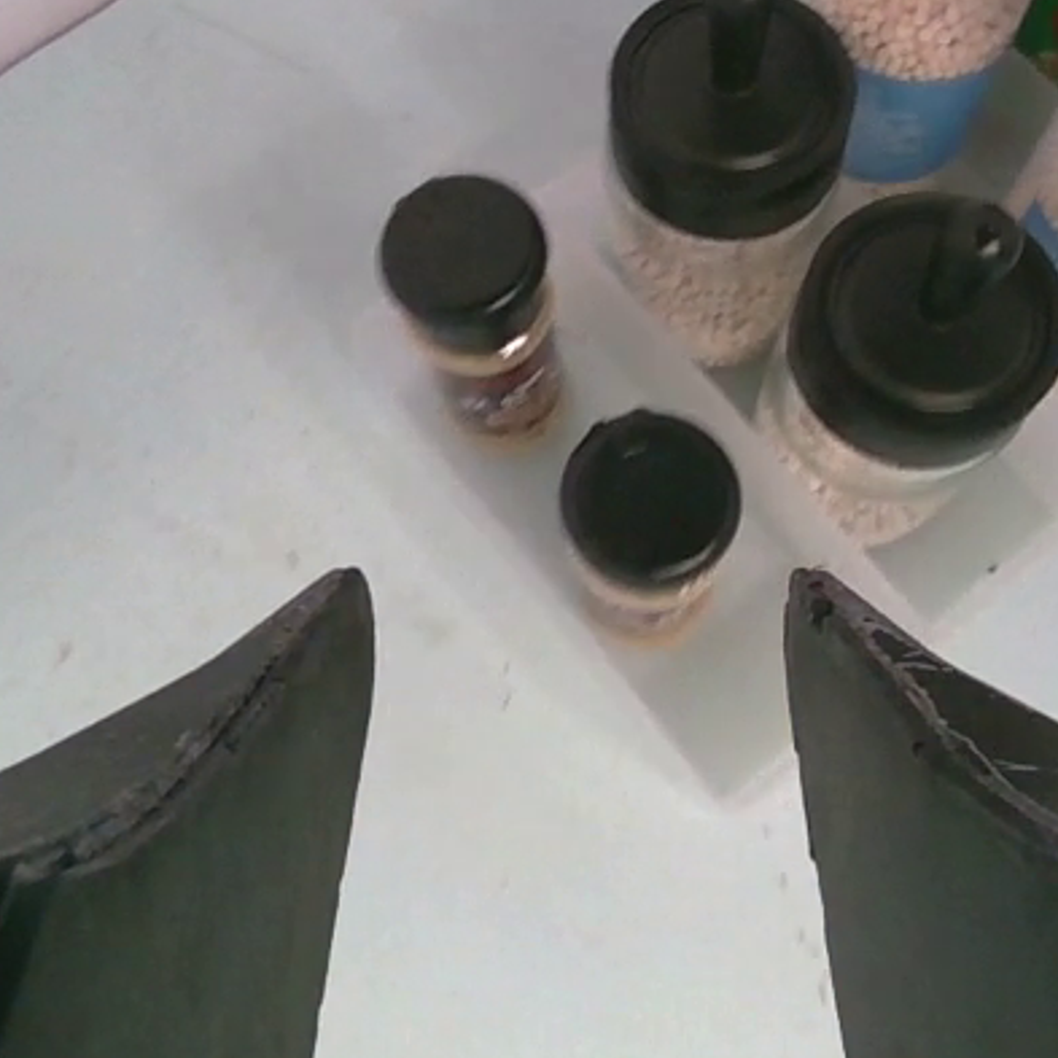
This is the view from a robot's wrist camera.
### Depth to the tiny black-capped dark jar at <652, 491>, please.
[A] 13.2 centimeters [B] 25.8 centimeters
B

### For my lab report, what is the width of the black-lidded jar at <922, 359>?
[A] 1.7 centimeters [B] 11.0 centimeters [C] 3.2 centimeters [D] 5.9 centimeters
D

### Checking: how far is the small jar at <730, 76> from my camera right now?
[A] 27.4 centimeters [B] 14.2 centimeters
A

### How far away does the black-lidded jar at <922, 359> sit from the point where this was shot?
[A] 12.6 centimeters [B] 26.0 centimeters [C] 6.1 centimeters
B

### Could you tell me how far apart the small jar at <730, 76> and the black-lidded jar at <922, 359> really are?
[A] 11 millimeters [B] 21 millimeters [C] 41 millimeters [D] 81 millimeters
D

